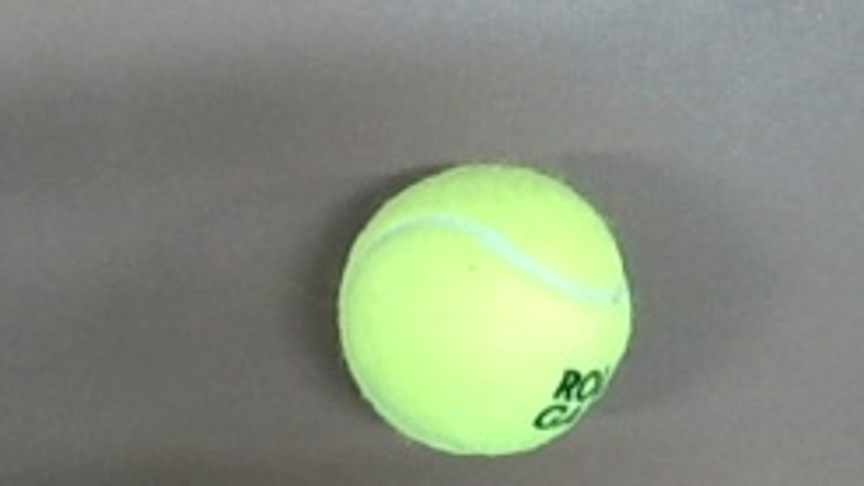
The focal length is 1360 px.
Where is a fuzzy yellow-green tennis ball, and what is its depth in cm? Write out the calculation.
Position in the image: (480, 298)
Edges: (341, 309), (631, 309)
Apparent size = 631 − 341 = 290 px
Real size ≈ 6.6 cm
Distance from the camera = focal length × real size / apparent size = 1360 × 6.6 / 290 = 31.0 cm
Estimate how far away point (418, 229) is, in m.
0.302
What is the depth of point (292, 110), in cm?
34.0
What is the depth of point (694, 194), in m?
0.346
